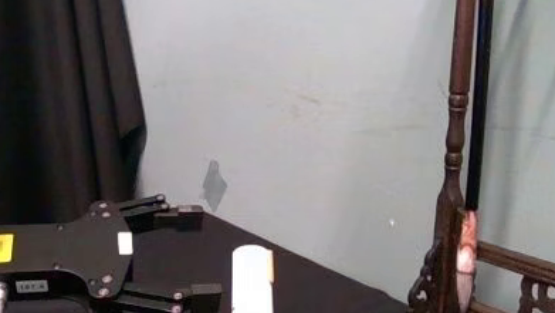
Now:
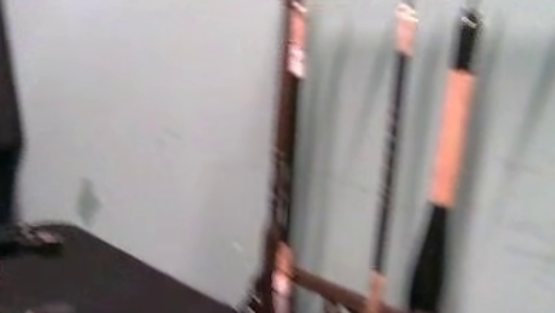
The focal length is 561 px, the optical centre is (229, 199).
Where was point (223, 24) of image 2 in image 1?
out of view
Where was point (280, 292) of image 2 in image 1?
[463, 271]
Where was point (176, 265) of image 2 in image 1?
[316, 247]
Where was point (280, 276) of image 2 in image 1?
[464, 252]
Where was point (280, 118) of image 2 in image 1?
[463, 54]
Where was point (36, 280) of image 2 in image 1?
[167, 265]
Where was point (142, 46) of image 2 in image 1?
[271, 6]
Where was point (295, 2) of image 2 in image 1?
out of view
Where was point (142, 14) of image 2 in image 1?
out of view
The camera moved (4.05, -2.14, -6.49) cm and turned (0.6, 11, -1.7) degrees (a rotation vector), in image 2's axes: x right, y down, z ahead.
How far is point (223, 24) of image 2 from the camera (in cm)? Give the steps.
Same point in image 1: out of view, so can't triangulate
Depth by eye ≈ 58.4 cm
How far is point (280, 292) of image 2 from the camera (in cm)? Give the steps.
Same point in image 1: (463, 271)
Lens distortion: small
Without the rotation = (463, 271) rotated by (-0.6, -11, 1.7) degrees = (343, 278)
Shift in x = 343 - 280 = 63 px
Pixels from centre = 343 - 229 = 114 px
Depth = (focal length × move right - pixels from centre × move ahead) / shift = (561 × 4.05 - 114 × (-6.49)) / 63 = (2272.05 - (-739.86)) / 63 = 3011.91 / 63 = 47.8 cm
